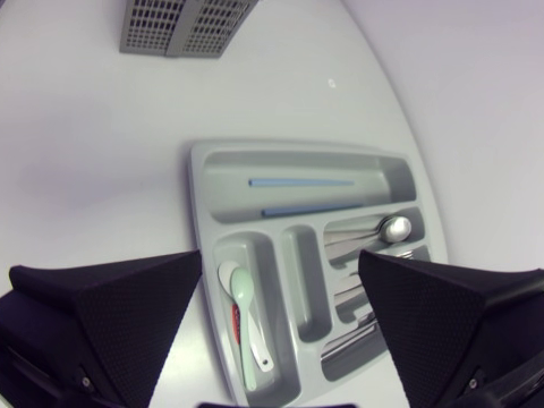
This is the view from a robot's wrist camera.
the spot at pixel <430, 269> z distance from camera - 0.060 metres.
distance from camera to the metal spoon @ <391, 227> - 0.379 metres.
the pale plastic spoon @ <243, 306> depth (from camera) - 0.246 metres.
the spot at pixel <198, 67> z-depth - 0.292 metres.
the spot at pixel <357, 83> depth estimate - 0.484 metres.
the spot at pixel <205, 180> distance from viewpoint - 0.262 metres.
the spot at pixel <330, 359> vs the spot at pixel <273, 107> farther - The spot at pixel <273, 107>.
